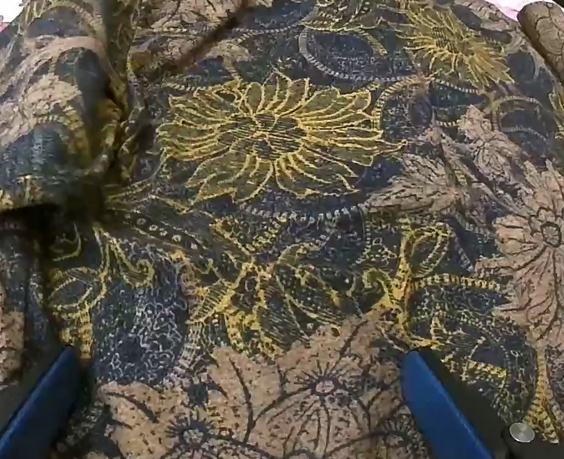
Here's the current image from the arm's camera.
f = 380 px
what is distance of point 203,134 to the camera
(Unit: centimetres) 15.8 centimetres
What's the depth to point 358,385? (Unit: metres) 0.100 metres
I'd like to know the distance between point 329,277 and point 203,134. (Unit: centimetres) 8.3 centimetres
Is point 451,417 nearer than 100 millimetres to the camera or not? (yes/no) Yes
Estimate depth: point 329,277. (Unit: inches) 4.7 inches
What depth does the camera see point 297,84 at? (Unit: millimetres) 180 millimetres
